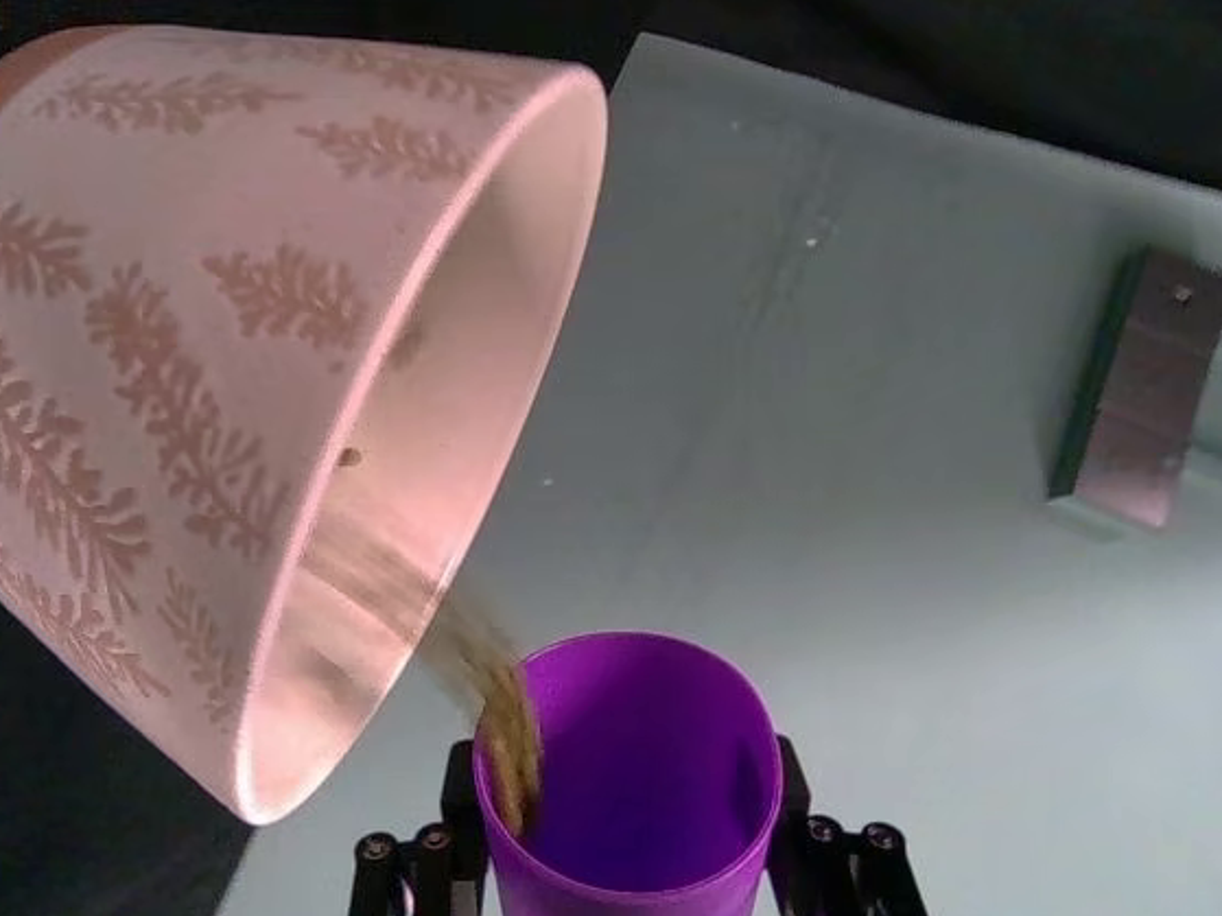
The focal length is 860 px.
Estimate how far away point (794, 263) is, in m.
0.840
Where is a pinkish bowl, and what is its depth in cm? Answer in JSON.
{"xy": [193, 412], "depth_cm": 9.0}
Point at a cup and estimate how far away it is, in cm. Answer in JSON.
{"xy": [628, 796], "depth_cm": 16.6}
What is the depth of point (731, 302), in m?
0.831
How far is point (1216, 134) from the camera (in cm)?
74.6
